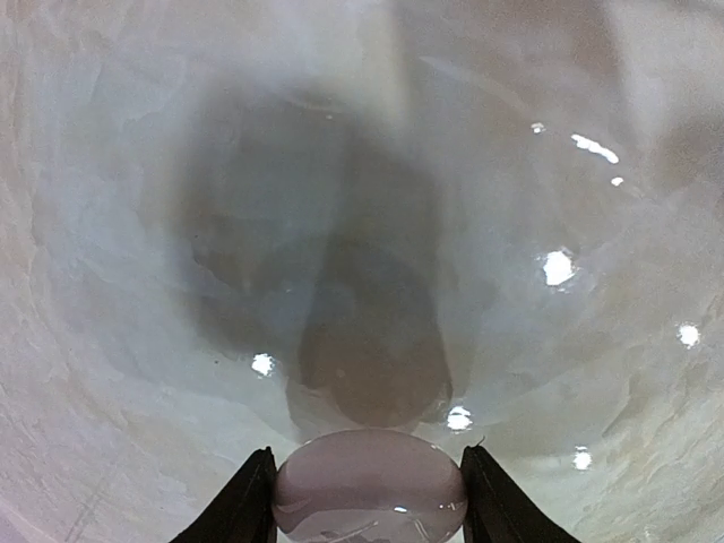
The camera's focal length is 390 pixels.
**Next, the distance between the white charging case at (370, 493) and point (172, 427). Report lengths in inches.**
roughly 3.5 inches

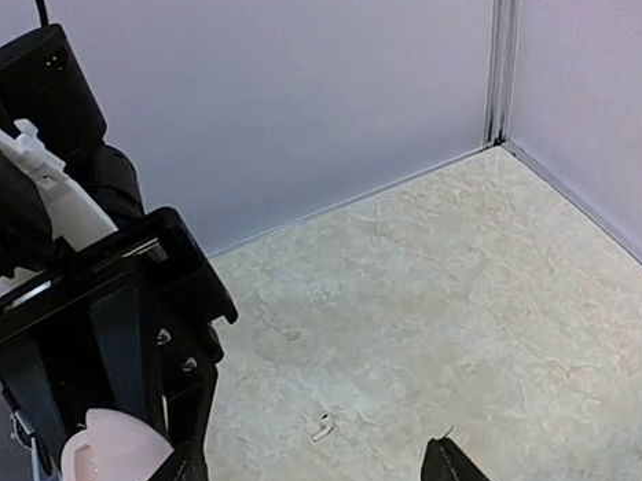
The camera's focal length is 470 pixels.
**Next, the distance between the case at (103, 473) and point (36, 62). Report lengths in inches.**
roughly 6.3 inches

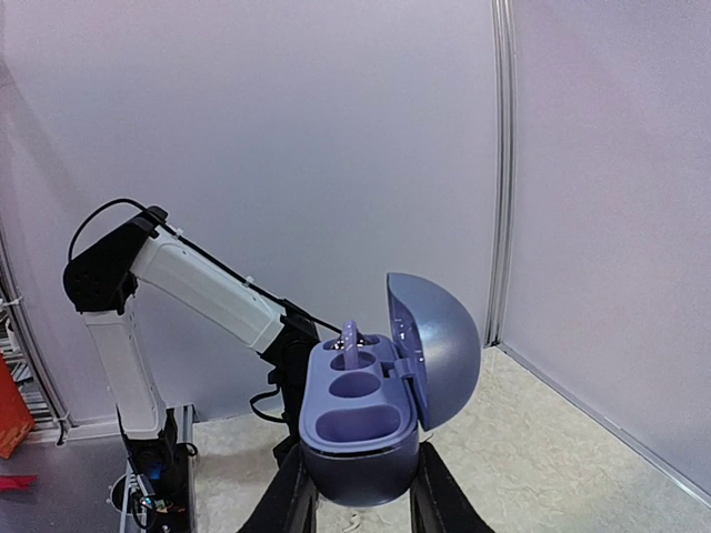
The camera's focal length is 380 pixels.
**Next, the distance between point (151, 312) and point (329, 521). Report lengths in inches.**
roughly 18.3 inches

